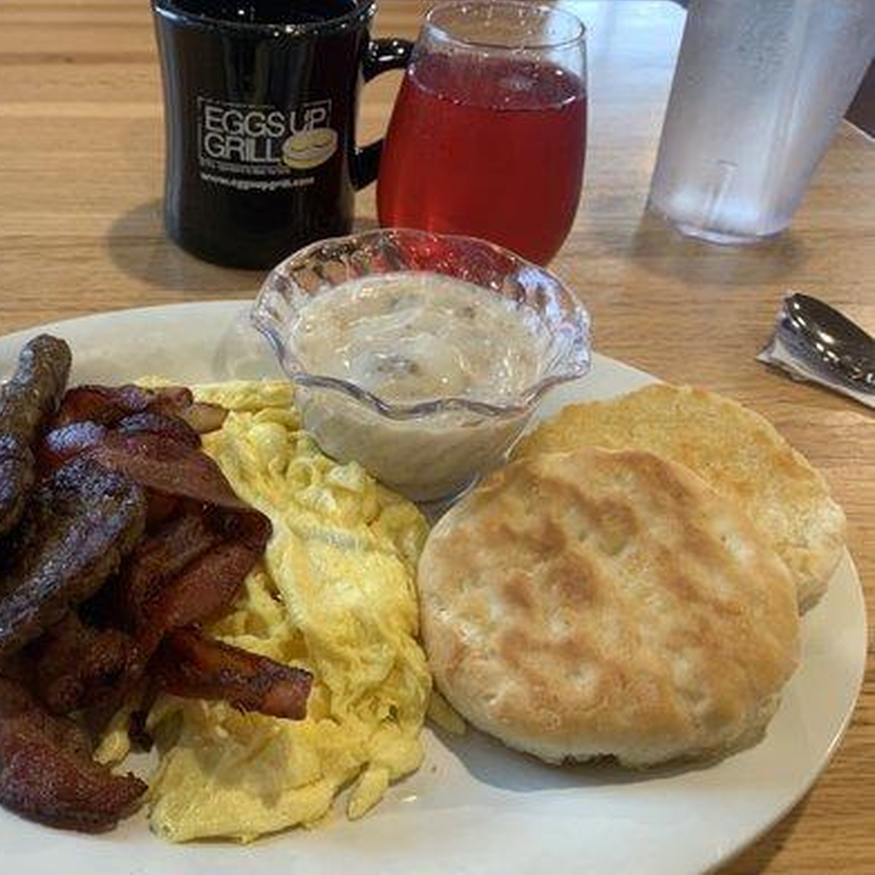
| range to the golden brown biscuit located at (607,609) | 445 millimetres |
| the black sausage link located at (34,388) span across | 16 millimetres |
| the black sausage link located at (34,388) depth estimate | 515 millimetres |
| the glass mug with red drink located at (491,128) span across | 82 millimetres |
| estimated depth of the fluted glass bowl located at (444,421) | 500 millimetres |
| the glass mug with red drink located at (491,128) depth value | 581 millimetres |
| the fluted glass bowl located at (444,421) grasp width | 102 millimetres |
